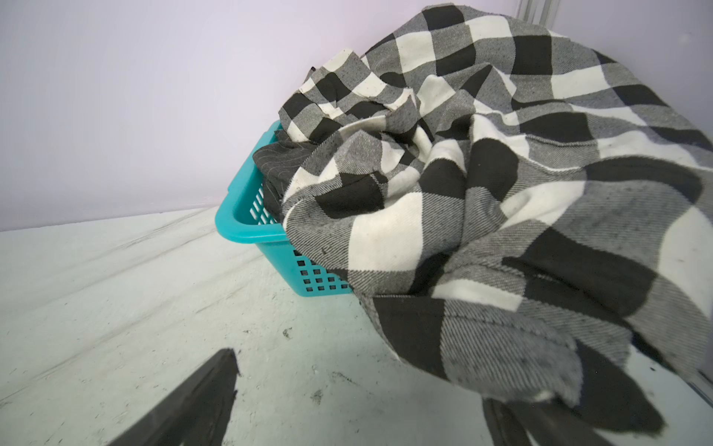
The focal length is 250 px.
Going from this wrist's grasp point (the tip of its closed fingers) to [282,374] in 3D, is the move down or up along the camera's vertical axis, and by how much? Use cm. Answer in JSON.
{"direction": "down", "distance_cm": 6.3}

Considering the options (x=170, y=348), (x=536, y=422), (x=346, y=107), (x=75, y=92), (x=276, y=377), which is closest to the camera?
(x=536, y=422)

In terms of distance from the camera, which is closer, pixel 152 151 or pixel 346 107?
pixel 346 107

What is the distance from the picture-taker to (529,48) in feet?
0.869

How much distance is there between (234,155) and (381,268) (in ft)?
1.188

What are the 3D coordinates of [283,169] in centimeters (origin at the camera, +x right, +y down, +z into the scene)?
(-6.1, -3.9, 21.8)

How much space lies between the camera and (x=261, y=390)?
0.605ft

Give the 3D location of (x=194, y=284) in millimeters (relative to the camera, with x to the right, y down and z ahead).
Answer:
(-171, 68, 268)

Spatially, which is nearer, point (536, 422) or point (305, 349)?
point (536, 422)

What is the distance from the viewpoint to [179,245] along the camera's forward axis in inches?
12.61

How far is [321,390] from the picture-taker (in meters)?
0.183

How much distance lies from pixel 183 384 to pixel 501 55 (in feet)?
1.164

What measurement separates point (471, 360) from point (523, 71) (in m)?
0.311

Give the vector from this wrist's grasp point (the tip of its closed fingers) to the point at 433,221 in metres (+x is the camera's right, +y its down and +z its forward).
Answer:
(0.037, -0.049, 0.018)

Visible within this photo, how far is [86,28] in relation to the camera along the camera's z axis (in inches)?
11.61

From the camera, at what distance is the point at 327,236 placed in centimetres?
12.3

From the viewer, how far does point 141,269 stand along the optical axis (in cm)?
29.1

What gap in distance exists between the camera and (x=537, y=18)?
0.337m

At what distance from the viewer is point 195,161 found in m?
0.391

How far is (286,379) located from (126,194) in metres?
0.412

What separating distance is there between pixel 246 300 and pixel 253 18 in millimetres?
314

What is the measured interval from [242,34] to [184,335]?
329mm

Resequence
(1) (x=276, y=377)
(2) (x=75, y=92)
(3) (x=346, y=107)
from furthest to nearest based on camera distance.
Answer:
(2) (x=75, y=92)
(3) (x=346, y=107)
(1) (x=276, y=377)

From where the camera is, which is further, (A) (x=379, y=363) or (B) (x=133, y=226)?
(B) (x=133, y=226)

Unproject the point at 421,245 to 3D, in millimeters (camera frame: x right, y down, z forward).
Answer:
(30, 12, 110)

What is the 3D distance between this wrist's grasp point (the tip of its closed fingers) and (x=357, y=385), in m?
0.112

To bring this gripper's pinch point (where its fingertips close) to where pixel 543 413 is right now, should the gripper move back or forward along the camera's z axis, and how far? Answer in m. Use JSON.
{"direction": "back", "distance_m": 0.033}
